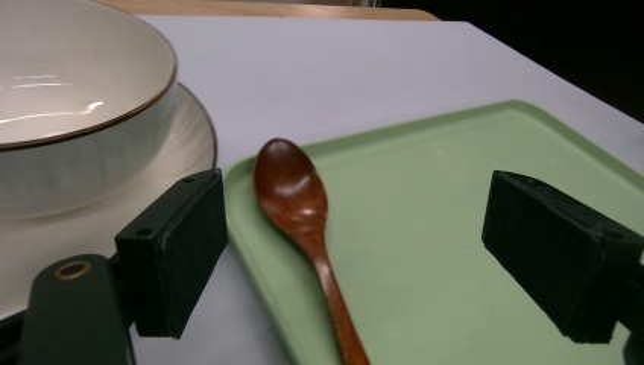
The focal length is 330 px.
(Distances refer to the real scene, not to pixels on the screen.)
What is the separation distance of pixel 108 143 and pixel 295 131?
0.16 metres

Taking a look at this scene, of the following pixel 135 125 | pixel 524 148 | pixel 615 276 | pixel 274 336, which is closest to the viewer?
pixel 615 276

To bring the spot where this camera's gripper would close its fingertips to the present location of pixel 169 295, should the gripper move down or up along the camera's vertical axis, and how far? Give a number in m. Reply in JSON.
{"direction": "down", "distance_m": 0.021}

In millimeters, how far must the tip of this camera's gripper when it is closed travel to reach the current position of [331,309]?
71

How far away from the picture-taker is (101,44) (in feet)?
0.55

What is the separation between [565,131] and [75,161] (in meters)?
0.43

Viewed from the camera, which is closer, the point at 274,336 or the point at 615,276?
the point at 615,276

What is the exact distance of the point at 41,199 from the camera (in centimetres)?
11.3

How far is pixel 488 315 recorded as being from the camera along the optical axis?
18.2cm

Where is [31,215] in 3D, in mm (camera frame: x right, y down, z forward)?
(-108, 12, 121)

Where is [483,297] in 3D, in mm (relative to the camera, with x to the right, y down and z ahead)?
(93, 66, 189)

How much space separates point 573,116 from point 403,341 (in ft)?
1.36

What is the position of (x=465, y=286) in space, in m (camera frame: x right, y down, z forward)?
(0.083, 0.060, 0.191)

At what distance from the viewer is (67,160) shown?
4.19 inches

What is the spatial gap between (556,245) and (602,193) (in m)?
0.31

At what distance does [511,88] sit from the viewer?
1.407 ft

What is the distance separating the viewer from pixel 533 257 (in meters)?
0.08

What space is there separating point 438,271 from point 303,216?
0.09 metres

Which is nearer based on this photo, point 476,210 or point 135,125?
point 135,125

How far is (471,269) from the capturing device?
201 mm

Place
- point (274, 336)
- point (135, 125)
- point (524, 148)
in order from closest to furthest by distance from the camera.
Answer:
point (135, 125), point (274, 336), point (524, 148)

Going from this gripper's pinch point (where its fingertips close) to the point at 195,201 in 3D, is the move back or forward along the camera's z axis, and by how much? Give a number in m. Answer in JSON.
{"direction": "back", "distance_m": 0.033}

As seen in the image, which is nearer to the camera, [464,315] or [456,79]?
[464,315]

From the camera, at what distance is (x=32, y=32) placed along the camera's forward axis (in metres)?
0.16

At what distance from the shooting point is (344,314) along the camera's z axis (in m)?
0.15

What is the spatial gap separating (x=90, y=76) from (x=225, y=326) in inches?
5.71

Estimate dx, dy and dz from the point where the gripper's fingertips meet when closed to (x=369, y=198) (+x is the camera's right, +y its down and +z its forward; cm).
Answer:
(2.2, 0.9, 10.9)
